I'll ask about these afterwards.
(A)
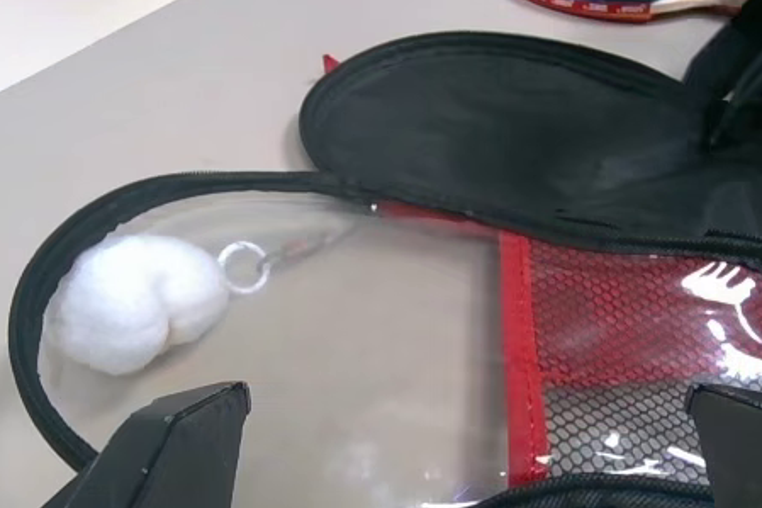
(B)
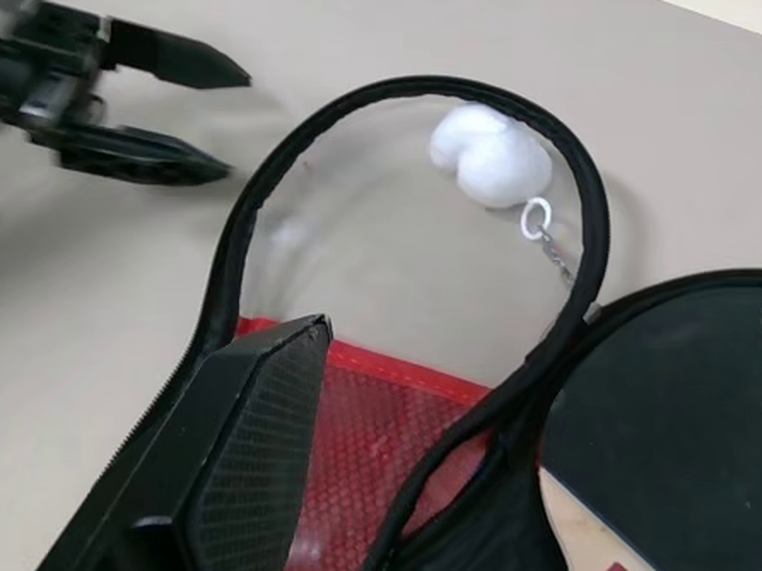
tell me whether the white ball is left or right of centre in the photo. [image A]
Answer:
left
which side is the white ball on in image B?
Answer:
right
